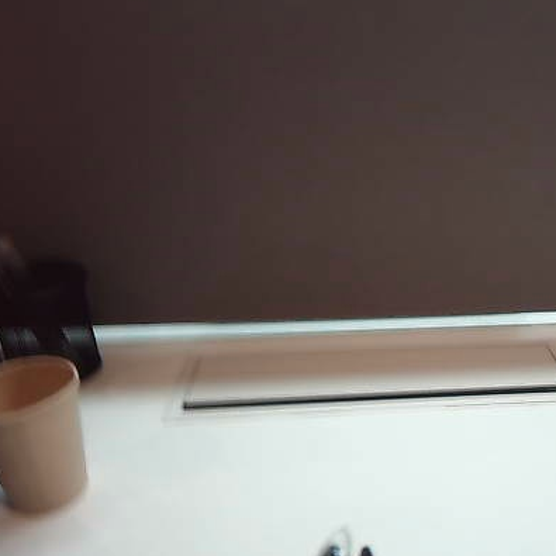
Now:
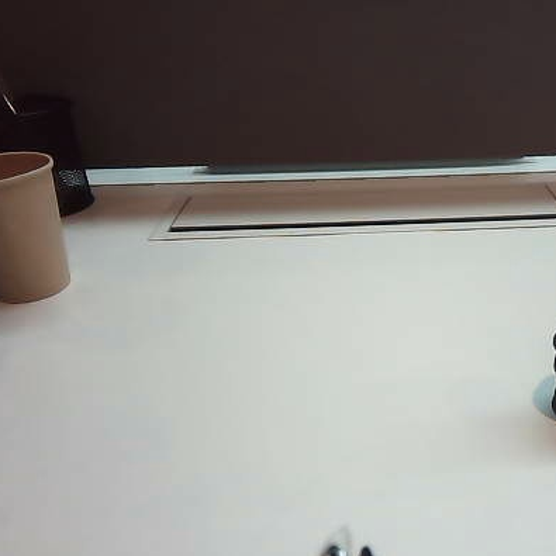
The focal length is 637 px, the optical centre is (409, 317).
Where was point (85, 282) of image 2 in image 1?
[102, 483]
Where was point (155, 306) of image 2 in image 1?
[176, 518]
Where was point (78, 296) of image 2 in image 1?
[96, 504]
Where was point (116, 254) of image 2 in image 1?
[130, 441]
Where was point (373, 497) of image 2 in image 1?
out of view
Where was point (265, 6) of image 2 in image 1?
[280, 187]
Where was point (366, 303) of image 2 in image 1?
[386, 512]
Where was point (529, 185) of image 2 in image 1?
[531, 343]
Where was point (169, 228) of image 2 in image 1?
[182, 404]
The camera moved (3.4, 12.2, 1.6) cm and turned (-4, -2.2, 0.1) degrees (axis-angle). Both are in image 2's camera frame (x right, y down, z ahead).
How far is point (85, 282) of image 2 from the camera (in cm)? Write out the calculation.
In image 1: (102, 483)
Lens distortion: small
Corrected for the turn = (102, 483) rotated by (4, 2.2, -0.1) degrees = (136, 434)
Disparity in y = 434 − 282 = 152 px
Pixels from centre = 434 − 317 = 117 px
Depth = (focal length × move down − pixels from centre × move ahead) / disparity = (637 × 12.2 − 117 × 1.6) / 152 = (7771.4 − 187.2) / 152 = 7584.2 / 152 = 49.9 cm
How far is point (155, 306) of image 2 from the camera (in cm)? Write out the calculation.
In image 1: (176, 518)
Lens distortion: small
Corrected for the turn = (176, 518) rotated by (4, 2.2, -0.1) degrees = (208, 468)
Disparity in y = 468 − 306 = 162 px
Pixels from centre = 468 − 317 = 151 px
Depth = (focal length × move down − pixels from centre × move ahead) / disparity = (637 × 12.2 − 151 × 1.6) / 162 = (7771.4 − 241.6) / 162 = 7529.8 / 162 = 46.5 cm
